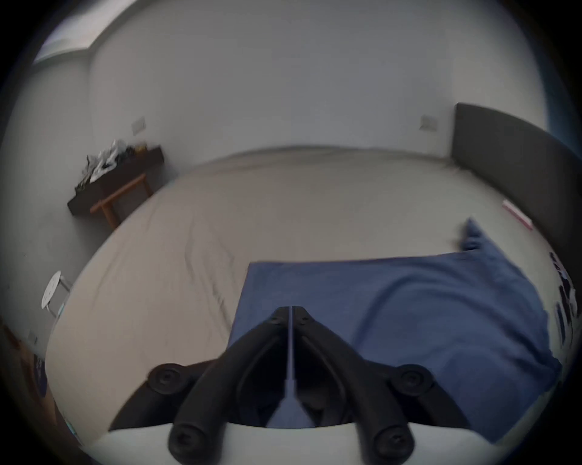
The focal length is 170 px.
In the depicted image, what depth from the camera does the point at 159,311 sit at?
203mm

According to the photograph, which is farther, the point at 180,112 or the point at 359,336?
the point at 180,112

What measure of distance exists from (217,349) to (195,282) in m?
0.122

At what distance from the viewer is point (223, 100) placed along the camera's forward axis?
810mm

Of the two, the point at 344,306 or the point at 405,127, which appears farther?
the point at 405,127

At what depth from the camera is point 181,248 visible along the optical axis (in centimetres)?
31.3

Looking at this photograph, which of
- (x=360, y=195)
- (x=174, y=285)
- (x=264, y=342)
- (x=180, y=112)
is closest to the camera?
(x=264, y=342)

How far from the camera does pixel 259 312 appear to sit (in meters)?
0.206

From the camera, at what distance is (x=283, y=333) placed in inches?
3.27

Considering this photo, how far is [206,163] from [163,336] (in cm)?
93.6

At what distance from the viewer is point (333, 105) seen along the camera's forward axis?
2.756 ft

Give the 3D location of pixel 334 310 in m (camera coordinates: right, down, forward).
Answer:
(0.056, 0.099, 0.202)

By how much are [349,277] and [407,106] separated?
1262mm

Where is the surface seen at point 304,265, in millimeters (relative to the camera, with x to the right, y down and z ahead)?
(20, 50, 266)

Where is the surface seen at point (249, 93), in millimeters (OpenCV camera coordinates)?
(-254, -847, 795)

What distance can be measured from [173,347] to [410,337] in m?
0.306

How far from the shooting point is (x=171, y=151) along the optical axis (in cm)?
99.9

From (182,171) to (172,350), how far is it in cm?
133.8

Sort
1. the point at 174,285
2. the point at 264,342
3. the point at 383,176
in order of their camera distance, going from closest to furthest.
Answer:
the point at 264,342 → the point at 174,285 → the point at 383,176

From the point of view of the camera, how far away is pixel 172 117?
83.4cm

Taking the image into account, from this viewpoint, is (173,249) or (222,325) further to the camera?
(173,249)

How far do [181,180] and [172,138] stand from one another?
61.2 cm

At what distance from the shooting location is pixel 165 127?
0.872 meters
